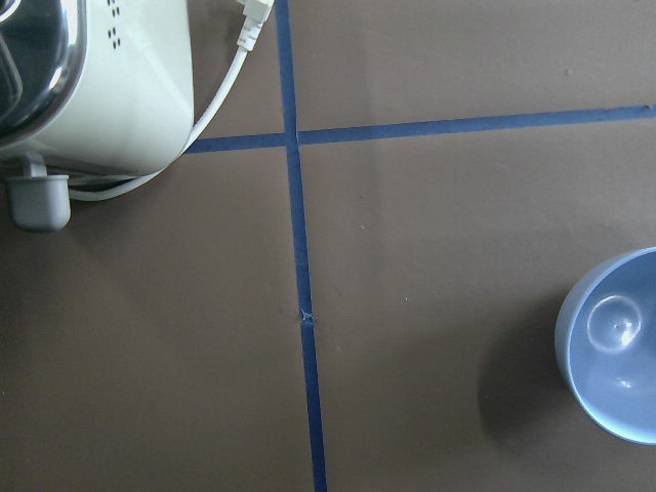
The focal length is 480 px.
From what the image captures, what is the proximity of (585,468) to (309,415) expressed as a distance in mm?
222

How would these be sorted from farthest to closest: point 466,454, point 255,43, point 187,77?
point 466,454, point 255,43, point 187,77

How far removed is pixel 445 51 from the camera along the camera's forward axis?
0.347 m

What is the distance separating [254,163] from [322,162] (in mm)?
50

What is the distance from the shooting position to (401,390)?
14.39 inches

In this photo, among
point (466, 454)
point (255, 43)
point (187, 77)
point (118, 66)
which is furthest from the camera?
point (466, 454)

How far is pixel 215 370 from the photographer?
1.188 ft

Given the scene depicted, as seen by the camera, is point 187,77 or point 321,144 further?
point 321,144

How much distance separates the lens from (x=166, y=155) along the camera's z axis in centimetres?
30.9

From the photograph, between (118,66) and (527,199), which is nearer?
(118,66)

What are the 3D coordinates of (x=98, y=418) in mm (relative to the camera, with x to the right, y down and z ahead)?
(-175, 130, 363)

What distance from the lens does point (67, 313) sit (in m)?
0.357

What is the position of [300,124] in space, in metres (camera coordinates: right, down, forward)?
(-0.020, -0.091, 0.350)

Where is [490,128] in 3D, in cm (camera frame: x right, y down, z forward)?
(11.9, -8.9, 35.2)

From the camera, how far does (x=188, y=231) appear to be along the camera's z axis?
0.354 m

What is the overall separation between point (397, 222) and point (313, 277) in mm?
75

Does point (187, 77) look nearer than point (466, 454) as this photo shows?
Yes

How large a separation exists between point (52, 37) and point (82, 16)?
0.045 ft

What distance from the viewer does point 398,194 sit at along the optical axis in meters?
0.354

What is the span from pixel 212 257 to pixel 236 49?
0.498ft

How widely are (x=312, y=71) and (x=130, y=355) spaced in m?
0.251

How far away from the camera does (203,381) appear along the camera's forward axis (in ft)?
1.189

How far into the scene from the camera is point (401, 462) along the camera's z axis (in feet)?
1.213
